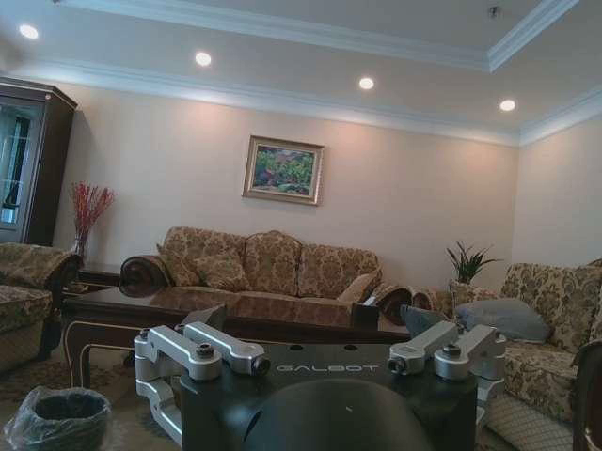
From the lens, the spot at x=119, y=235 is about 3.4 m away.
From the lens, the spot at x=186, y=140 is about 3.6 m away.
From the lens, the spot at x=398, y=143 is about 3.8 m away.
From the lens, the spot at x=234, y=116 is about 3.6 m away.
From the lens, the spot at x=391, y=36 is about 2.8 m away.
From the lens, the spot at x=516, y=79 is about 3.0 m away.
